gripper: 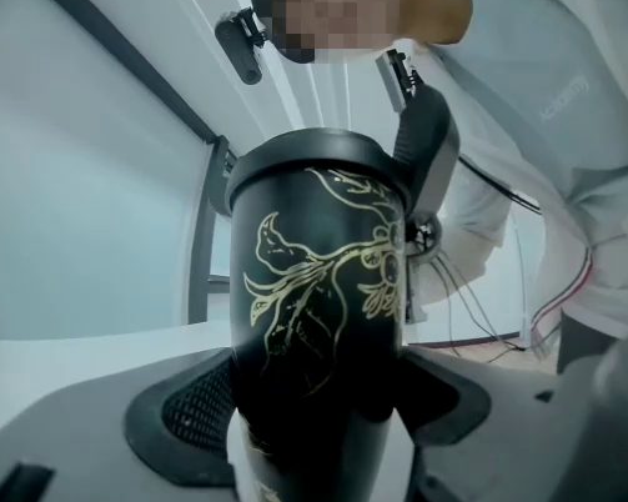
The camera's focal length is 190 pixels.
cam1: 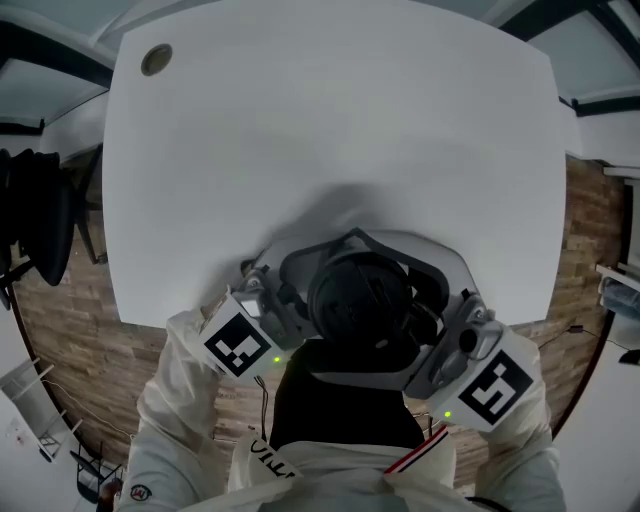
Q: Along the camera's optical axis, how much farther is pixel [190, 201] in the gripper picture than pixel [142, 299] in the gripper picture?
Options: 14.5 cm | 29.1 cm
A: 29.1 cm
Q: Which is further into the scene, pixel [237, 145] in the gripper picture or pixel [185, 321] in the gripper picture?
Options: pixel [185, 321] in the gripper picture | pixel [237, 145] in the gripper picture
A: pixel [237, 145] in the gripper picture
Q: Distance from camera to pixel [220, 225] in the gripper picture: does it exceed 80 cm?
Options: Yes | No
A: Yes
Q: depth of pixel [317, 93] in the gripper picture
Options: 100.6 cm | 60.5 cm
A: 100.6 cm
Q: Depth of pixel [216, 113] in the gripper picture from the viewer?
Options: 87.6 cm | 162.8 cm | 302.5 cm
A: 87.6 cm
